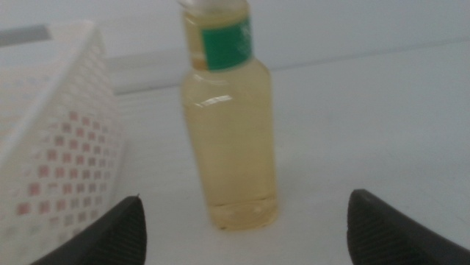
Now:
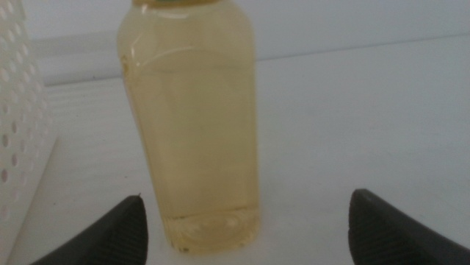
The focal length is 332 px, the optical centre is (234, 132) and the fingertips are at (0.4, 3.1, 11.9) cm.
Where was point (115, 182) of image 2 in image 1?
[172, 177]
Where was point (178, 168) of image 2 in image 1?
[218, 168]
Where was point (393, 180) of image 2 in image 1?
[389, 179]
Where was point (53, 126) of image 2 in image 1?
[122, 131]
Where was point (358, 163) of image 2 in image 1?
[363, 164]
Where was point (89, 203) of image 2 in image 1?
[154, 193]
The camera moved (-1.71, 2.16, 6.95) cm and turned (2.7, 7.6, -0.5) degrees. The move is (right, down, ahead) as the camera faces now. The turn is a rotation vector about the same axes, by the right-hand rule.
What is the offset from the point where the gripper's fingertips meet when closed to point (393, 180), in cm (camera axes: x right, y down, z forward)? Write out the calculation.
Same point in image 1: (389, 179)
Lens distortion: small
With the camera's turn undone = (389, 179) rotated by (-2.7, -7.6, 0.5) degrees = (339, 193)
Shift in x = 339 - 393 = -54 px
Pixels from centre = 339 - 234 = 105 px
Depth = (focal length * move right - pixels from centre * move ahead) / shift = (332 * (-1.71) - 105 * 6.95) / (-54) = (-567.72 - 729.75) / (-54) = -1297.47 / (-54) = 24.0 cm
Right of the camera = (x - centre x) * depth / focal length = (393 - 234) * 24.0 / 332 = 11.5 cm
Down from the camera = (y - centre y) * depth / focal length = (180 - 132) * 24.0 / 332 = 3.5 cm
From the fingertips = (right, down, depth) - fingertips = (11.5, 3.5, 24.0) - (0.4, 3.1, 11.9) = (11.1, 0.4, 12.1) cm
Would closing now pinch that exact spot? no
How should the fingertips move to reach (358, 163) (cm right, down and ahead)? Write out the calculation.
Same point in image 1: (363, 164)
Lens distortion: small
With the camera's turn undone = (363, 164) rotated by (-2.7, -7.6, 0.5) degrees = (315, 179)
Shift in x = 315 - 358 = -43 px
Pixels from centre = 315 - 234 = 81 px
Depth = (focal length * move right - pixels from centre * move ahead) / shift = (332 * (-1.71) - 81 * 6.95) / (-43) = (-567.72 - 562.95) / (-43) = -1130.67 / (-43) = 26.3 cm
Right of the camera = (x - centre x) * depth / focal length = (358 - 234) * 26.3 / 332 = 9.8 cm
Down from the camera = (y - centre y) * depth / focal length = (163 - 132) * 26.3 / 332 = 2.5 cm
From the fingertips = (right, down, depth) - fingertips = (9.8, 2.5, 26.3) - (0.4, 3.1, 11.9) = (9.4, -0.6, 14.4) cm
Would closing now pinch that exact spot? no
